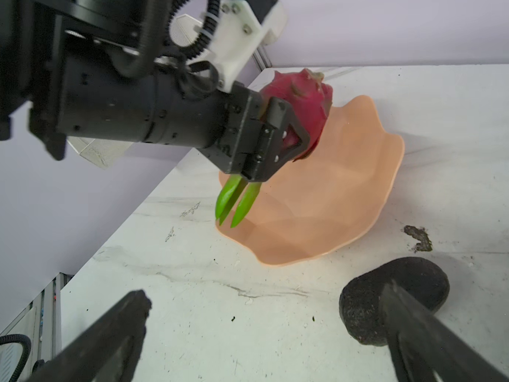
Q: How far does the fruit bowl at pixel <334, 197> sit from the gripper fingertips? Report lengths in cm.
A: 26.6
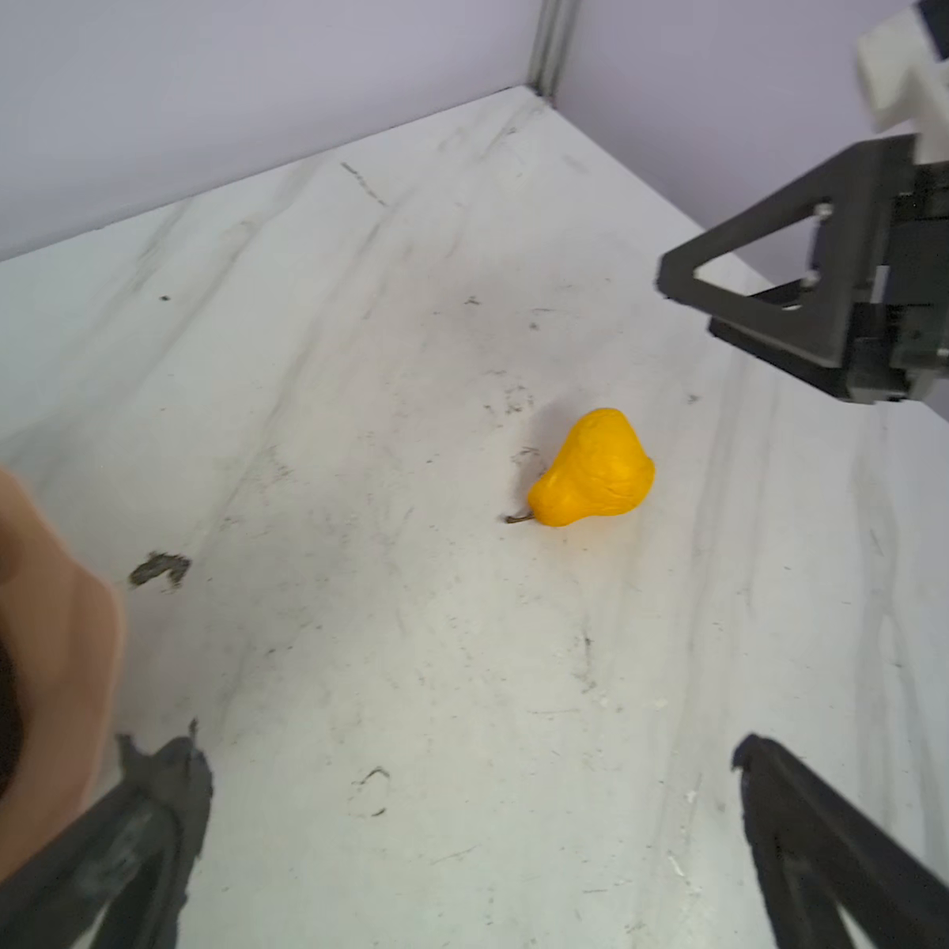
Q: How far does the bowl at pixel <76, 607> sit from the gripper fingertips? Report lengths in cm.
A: 25.7
